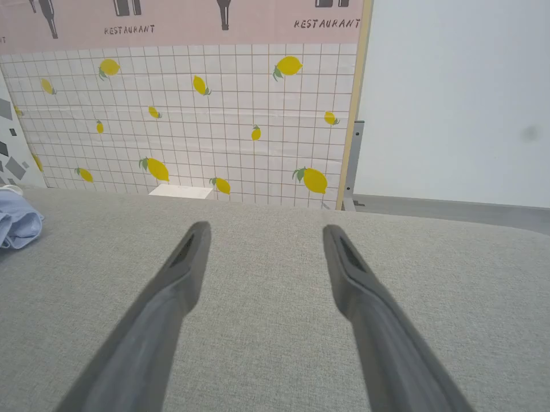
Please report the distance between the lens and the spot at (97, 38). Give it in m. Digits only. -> 0.841
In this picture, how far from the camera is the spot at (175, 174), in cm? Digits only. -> 104.3
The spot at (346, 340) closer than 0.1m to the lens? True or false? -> false
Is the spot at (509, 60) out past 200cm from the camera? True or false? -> false
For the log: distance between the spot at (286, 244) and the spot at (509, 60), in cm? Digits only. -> 100.4
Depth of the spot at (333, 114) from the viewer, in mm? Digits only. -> 865
